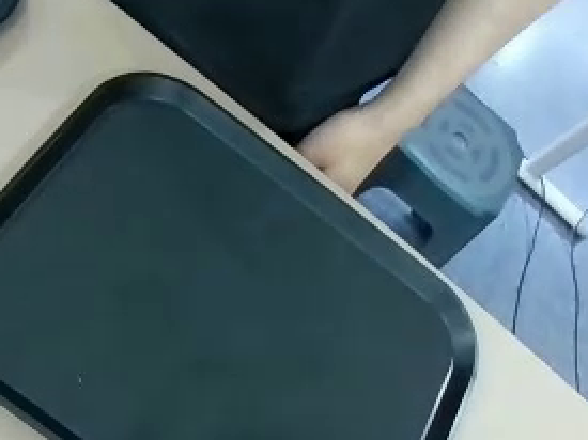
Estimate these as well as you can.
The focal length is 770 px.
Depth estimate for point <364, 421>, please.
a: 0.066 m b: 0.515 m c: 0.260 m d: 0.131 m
b
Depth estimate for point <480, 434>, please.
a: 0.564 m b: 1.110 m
a
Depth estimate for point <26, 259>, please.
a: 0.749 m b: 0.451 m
b
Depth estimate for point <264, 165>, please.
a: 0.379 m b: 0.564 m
b
